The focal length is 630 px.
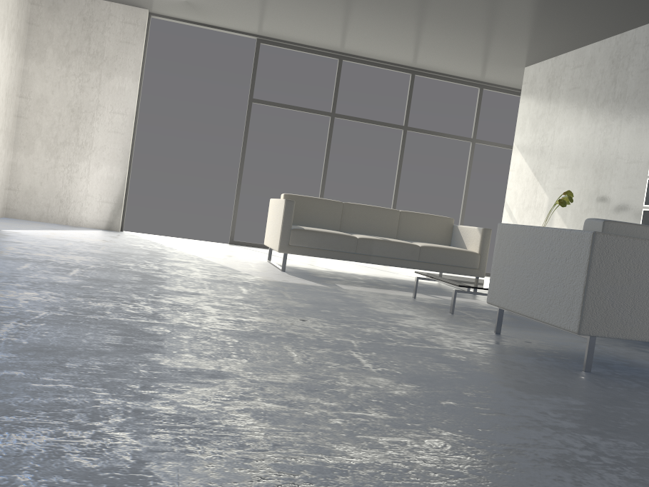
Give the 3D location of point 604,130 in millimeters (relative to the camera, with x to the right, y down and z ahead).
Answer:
(2547, -1030, 5753)

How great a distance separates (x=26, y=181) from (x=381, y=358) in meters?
5.75

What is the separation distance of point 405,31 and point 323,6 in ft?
3.13

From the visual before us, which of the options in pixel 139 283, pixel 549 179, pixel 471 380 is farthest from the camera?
pixel 549 179

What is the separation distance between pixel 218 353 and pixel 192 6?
18.0 ft

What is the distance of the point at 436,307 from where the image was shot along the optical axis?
13.9 feet

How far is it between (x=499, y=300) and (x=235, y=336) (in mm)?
1524

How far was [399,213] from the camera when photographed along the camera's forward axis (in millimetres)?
6025

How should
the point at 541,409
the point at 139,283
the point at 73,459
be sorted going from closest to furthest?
the point at 73,459, the point at 541,409, the point at 139,283

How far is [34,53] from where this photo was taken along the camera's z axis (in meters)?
6.78

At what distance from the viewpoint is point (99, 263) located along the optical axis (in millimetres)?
4018

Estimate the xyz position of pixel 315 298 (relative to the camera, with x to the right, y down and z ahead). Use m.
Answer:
(-0.06, 0.33, 3.80)

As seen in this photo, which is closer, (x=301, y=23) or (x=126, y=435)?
(x=126, y=435)

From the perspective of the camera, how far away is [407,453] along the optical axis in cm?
142

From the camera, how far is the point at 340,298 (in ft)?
13.1

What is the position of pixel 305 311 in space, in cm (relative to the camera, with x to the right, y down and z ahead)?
(-10, 35, 325)

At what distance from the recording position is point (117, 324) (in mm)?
2328

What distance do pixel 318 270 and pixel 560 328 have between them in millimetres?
3057

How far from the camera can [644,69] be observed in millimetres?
5347

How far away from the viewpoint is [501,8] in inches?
216

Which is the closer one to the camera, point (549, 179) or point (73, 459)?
point (73, 459)

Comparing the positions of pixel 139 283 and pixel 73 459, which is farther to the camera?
pixel 139 283

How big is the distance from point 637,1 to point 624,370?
3404 mm
